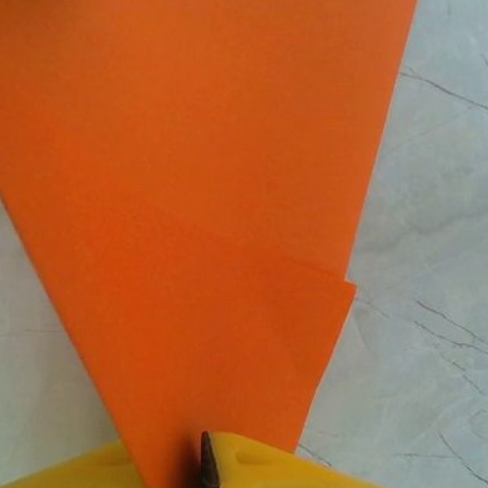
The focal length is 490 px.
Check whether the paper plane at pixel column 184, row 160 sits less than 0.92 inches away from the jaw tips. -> Nope.
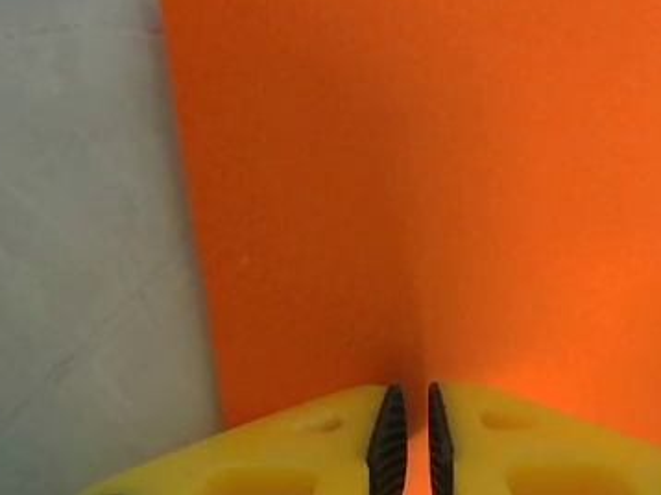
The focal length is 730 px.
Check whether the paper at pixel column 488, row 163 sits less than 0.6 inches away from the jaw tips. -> Nope.
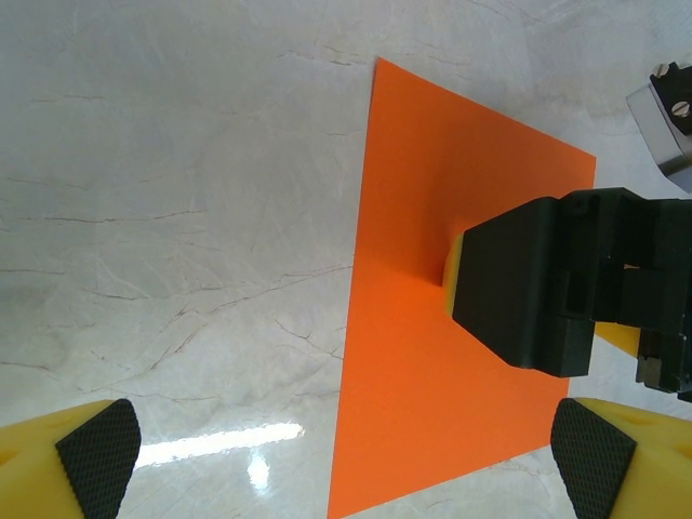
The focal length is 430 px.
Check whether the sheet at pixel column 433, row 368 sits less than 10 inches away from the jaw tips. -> Yep.
